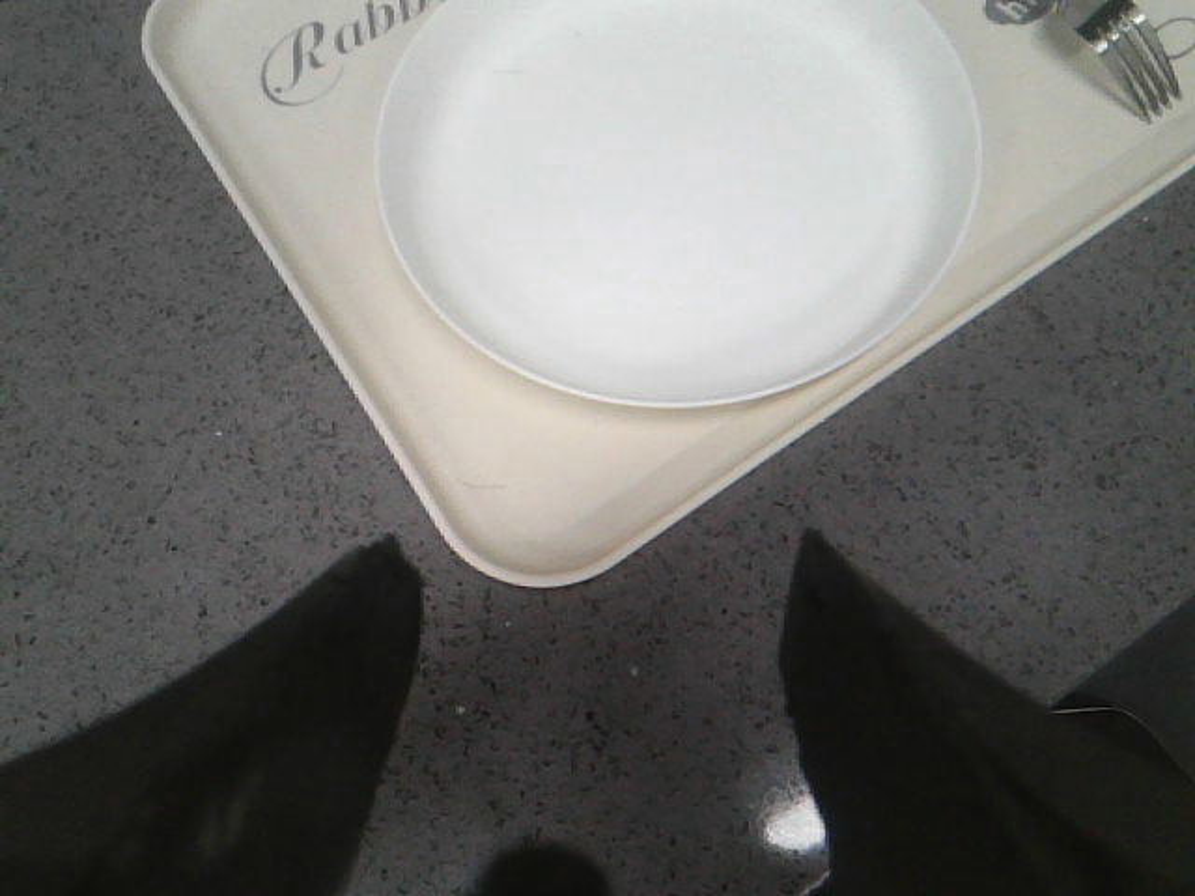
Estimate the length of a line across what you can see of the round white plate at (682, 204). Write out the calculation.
True size ≈ 17.7 cm
Edge pixels: (381, 203), (973, 203)
Size in pixels = 973 - 381 = 592 px
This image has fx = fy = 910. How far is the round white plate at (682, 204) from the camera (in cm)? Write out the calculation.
Distance from the camera = focal length * true size / size in pixels = 910 * 17.7 / 592 = 27.2 cm
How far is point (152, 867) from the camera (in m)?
0.063
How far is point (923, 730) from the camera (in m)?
0.082
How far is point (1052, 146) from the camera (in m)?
0.291
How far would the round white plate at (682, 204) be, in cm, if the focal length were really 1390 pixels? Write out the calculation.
Distance from the camera = focal length * true size / size in pixels = 1390 * 17.7 / 592 = 41.6 cm
